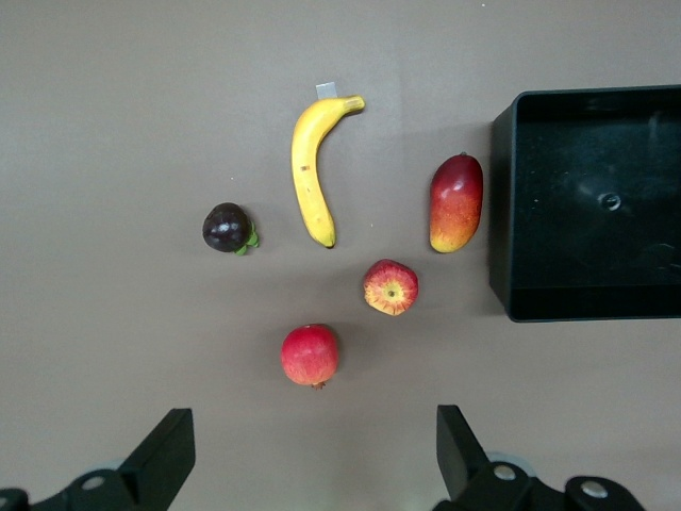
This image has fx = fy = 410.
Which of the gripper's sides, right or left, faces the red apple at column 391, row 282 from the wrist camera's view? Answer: right
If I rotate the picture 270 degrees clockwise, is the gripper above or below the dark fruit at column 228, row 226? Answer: above
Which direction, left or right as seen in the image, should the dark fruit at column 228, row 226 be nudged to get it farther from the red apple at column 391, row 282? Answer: left
